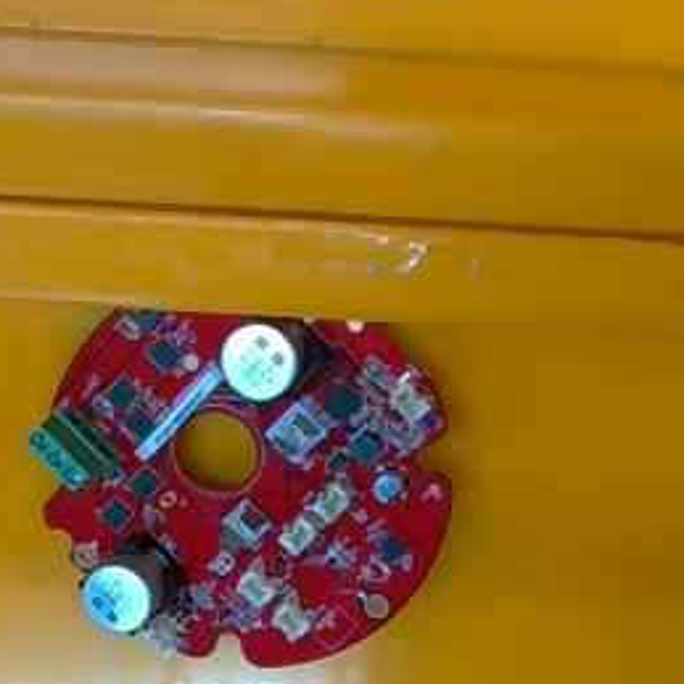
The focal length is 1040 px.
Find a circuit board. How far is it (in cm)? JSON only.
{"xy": [339, 516], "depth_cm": 23.1}
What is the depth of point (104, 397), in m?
0.23
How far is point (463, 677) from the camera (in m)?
0.27
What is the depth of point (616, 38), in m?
0.20
